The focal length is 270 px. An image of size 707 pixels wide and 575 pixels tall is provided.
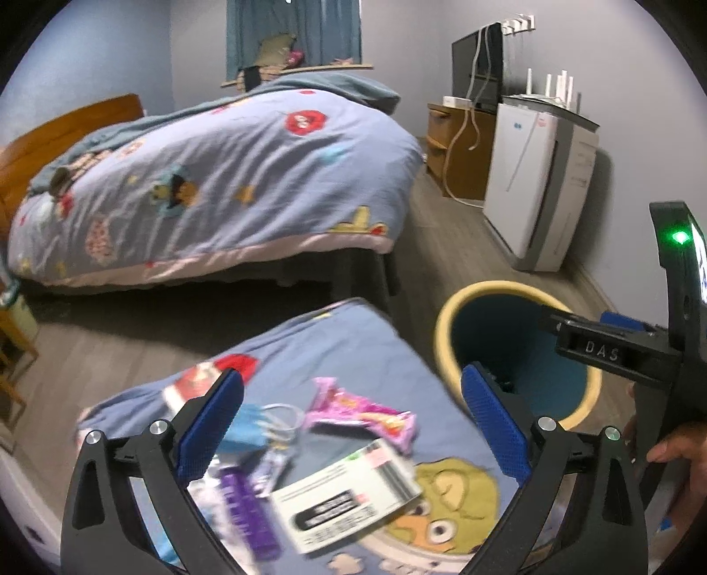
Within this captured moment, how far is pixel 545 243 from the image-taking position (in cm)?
77.6

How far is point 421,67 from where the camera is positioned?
2033 mm

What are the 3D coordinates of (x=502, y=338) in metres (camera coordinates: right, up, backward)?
(0.271, -0.083, -0.440)

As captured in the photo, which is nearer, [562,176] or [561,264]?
[562,176]

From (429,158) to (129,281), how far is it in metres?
1.68

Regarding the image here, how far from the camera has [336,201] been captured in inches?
14.54

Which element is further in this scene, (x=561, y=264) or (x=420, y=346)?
(x=561, y=264)

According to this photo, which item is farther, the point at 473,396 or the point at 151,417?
the point at 151,417

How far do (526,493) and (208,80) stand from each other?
3.57 m

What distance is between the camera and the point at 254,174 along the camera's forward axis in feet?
1.42

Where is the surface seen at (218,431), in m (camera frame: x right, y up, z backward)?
(-0.048, -0.050, -0.079)

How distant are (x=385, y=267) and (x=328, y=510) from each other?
47.6 cm

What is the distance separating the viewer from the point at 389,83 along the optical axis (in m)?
2.20

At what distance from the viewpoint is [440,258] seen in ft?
3.00

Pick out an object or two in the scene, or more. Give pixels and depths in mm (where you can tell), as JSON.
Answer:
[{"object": "white labelled card", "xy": [349, 496], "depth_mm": 197}, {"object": "pink wrapper", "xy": [363, 414], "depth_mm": 268}, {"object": "purple packet", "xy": [248, 509], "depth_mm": 177}, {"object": "blue face mask", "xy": [250, 427], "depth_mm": 239}, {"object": "wooden stand", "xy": [16, 337]}, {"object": "white air purifier", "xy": [539, 185], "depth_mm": 654}]

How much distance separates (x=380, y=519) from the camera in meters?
0.18

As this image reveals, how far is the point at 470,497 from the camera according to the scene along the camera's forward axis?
0.20m

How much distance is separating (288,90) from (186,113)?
0.37 meters
